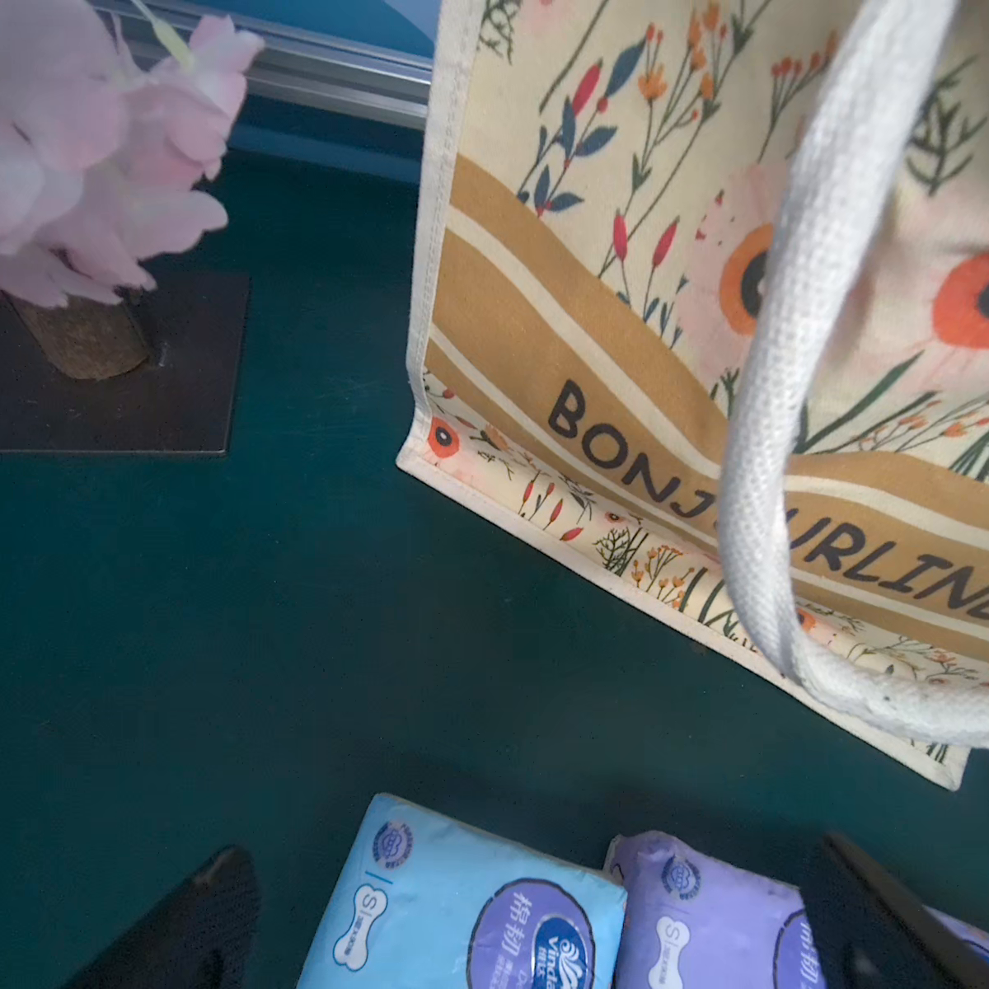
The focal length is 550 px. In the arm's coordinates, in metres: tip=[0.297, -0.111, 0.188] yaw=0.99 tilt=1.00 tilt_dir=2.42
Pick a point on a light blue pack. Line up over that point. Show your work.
Light blue pack: pixel (453, 911)
Going straight down, the gripper lands at: (465, 842)
Gap right in the image ≈ -0.003 m
Gap up in the image ≈ -0.019 m
Image right, in the arm's axes = (cos(yaw), sin(yaw)) = (cos(0.99), sin(0.99)) = (0.549, 0.836)
Image up, in the arm's axes = (-sin(yaw), cos(yaw)) = (-0.836, 0.549)
Move = gap right * image right + gap up * image up = -0.003 * (0.549, 0.836) + (-0.019) * (-0.836, 0.549) = (0.014, -0.013) m
New position = tip + move = (0.297, -0.111) + (0.014, -0.013) = (0.311, -0.124) m
Distance to move = sqrt(0.014^2 + (-0.013)^2) = 0.019 m
Already lined up (within 0.02 m)? 0.019 < 0.02, so yes
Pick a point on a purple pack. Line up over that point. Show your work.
Purple pack: pixel (717, 925)
Going straight down, the gripper lands at: (465, 842)
Gap right in the image ≈ 0.091 m
Gap up in the image ≈ -0.024 m
Image right, in the arm's axes = (cos(yaw), sin(yaw)) = (cos(0.99), sin(0.99)) = (0.549, 0.836)
Image up, in the arm's axes = (-sin(yaw), cos(yaw)) = (-0.836, 0.549)
Move = gap right * image right + gap up * image up = 0.091 * (0.549, 0.836) + (-0.024) * (-0.836, 0.549) = (0.070, 0.063) m
New position = tip + move = (0.297, -0.111) + (0.070, 0.063) = (0.367, -0.048) m
Distance to move = sqrt(0.070^2 + 0.063^2) = 0.094 m
Already lined up (within 0.02 m)? 0.094 >= 0.02, so no
